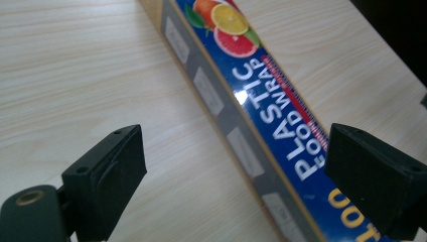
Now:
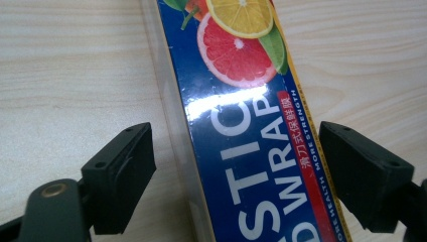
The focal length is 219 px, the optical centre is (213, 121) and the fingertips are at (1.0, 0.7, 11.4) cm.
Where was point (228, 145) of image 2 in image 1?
[244, 84]
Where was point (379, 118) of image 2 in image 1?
[324, 77]
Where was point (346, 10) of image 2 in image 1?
[285, 14]
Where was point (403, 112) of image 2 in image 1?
[337, 71]
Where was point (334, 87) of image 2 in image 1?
[292, 62]
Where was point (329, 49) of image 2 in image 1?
[282, 40]
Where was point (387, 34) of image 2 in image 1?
[315, 24]
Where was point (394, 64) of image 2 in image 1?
[324, 42]
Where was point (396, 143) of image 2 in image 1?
[334, 93]
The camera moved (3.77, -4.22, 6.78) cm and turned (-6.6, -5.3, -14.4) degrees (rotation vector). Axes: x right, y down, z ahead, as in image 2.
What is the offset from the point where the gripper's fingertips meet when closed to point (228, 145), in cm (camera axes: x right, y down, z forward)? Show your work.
In image 1: (244, 84)
Lens distortion: small
Corrected for the turn = (244, 84) rotated by (6.6, 5.3, 14.4) degrees = (278, 69)
Disparity in y = 69 - 145 = -76 px
Pixels from centre = 69 - 121 = -52 px
Depth = (focal length · move down - pixels from centre · move ahead) / disparity = (219 · (-4.22) - (-52) · 6.78) / (-76) = (-924.18 - (-352.56)) / (-76) = -571.62 / (-76) = 7.5 cm
Right of the camera = (x - centre x) · depth / focal length = (228 - 213) · 7.5 / 219 = 0.5 cm
Down from the camera = (y - centre y) · depth / focal length = (145 - 121) · 7.5 / 219 = 0.8 cm
Offset = (right, down, depth) - fingertips = (0.5, 0.8, 7.5) - (1.0, 0.7, 11.4) = (-0.5, 0.1, -3.9) cm
Between the fingers? maybe
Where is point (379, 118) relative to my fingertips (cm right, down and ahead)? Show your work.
In image 1: (324, 77)
Lens distortion: small
Corrected for the turn = (324, 77) rotated by (6.6, 5.3, 14.4) degrees = (365, 81)
Disparity in y = 81 - 118 = -37 px
Pixels from centre = 81 - 121 = -40 px
Depth = (focal length · move down - pixels from centre · move ahead) / disparity = (219 · (-4.22) - (-40) · 6.78) / (-37) = (-924.18 - (-271.2)) / (-37) = -652.98 / (-37) = 17.6 cm
Right of the camera = (x - centre x) · depth / focal length = (379 - 213) · 17.6 / 219 = 13.3 cm
Down from the camera = (y - centre y) · depth / focal length = (118 - 121) · 17.6 / 219 = -0.2 cm
Offset = (right, down, depth) - fingertips = (13.3, -0.2, 17.6) - (1.0, 0.7, 11.4) = (12.3, -0.9, 6.2) cm
Between the fingers? no
